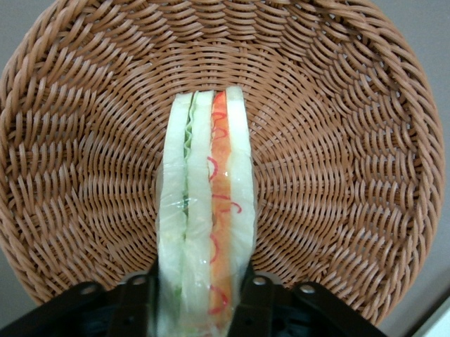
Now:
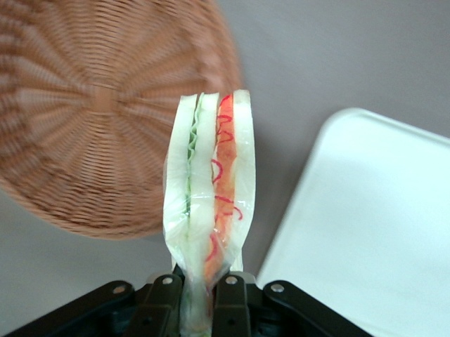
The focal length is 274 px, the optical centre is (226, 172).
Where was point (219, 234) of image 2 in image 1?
moved
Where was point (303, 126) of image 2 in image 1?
[433, 273]
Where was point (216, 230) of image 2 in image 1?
moved
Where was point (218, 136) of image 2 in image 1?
moved
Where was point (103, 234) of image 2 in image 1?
out of view
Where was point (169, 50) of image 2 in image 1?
[319, 151]
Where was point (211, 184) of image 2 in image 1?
moved
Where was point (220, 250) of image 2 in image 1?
moved
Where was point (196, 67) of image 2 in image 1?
[346, 181]
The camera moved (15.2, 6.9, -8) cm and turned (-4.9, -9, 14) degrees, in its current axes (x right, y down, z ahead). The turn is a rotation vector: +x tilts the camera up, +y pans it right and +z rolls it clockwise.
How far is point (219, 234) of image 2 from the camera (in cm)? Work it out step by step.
Match in image 1: it moved, so can't triangulate
Depth by eye ≈ 13.3 cm
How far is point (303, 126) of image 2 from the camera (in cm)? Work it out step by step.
Match in image 1: (433, 273)
Lens distortion: small
Without the rotation = (433, 273) rotated by (4.9, 9, -14) degrees = (524, 196)
Disparity in x = 524 - 303 = 221 px
Pixels from centre = 524 - 226 = 298 px
Depth = (focal length * move right - pixels from centre * move ahead) / disparity = (274 * 15.2 - 298 * (-8)) / 221 = (4164.8 - (-2384)) / 221 = 6548.8 / 221 = 29.6 cm
